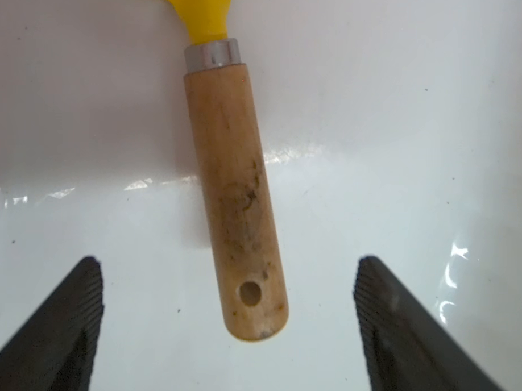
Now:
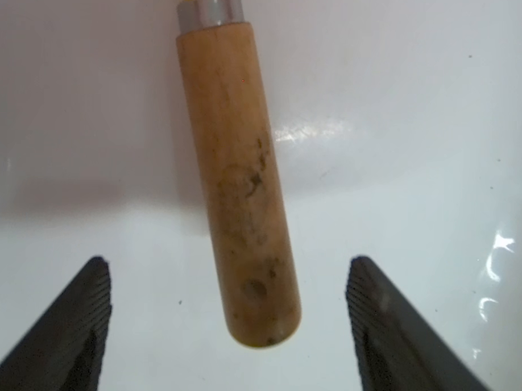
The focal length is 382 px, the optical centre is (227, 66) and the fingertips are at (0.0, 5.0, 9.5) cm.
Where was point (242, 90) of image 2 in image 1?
[240, 120]
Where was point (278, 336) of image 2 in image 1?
[269, 330]
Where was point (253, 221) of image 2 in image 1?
[249, 231]
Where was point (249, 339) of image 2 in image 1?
[245, 334]
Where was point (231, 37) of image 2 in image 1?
[231, 77]
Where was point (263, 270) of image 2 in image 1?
[258, 273]
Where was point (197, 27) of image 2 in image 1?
[202, 68]
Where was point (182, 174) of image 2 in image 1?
[181, 184]
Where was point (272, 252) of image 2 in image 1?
[265, 257]
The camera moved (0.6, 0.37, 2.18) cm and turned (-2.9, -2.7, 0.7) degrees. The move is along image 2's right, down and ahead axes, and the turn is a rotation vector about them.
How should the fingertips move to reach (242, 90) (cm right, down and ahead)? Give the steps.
Same point in image 1: (240, 120)
Lens distortion: small
Without the rotation = (240, 120) rotated by (2.9, 2.7, -0.7) degrees = (258, 100)
Disparity in x = 258 - 242 = 16 px
Pixels from centre = 258 - 227 = 31 px
Depth = (focal length * move right - pixels from centre * move ahead) / disparity = (382 * 0.6 - 31 * 2.18) / 16 = (229.2 - 67.58) / 16 = 161.62 / 16 = 10.1 cm
Right of the camera = (x - centre x) * depth / focal length = (242 - 227) * 10.1 / 382 = 0.4 cm
Down from the camera = (y - centre y) * depth / focal length = (90 - 66) * 10.1 / 382 = 0.6 cm
From the fingertips = (right, down, depth) - fingertips = (0.4, 0.6, 10.1) - (0.0, 5.0, 9.5) = (0.4, -4.4, 0.6) cm
Between the fingers? no
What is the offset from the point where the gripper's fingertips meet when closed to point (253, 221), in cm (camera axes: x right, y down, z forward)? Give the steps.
Same point in image 1: (249, 231)
Lens distortion: small, but non-square pixels can throw off triangulation
Depth ~ 9.9 cm
Right of the camera ~ 0.7 cm
Down from the camera ~ 3.8 cm
From the fingertips = (right, down, depth) - fingertips = (0.7, 3.8, 9.9) - (0.0, 5.0, 9.5) = (0.7, -1.2, 0.4) cm
Between the fingers? maybe
